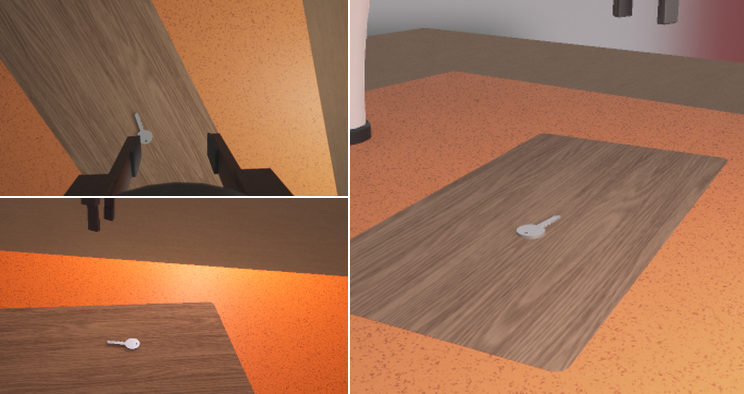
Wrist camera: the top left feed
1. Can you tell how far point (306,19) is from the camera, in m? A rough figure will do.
0.89 m
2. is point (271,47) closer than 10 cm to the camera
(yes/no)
No
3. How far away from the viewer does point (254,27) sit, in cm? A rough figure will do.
30 cm
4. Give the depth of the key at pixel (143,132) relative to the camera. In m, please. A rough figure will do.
0.34 m
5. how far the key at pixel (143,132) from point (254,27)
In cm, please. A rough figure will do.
26 cm
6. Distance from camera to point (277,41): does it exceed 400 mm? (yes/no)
No
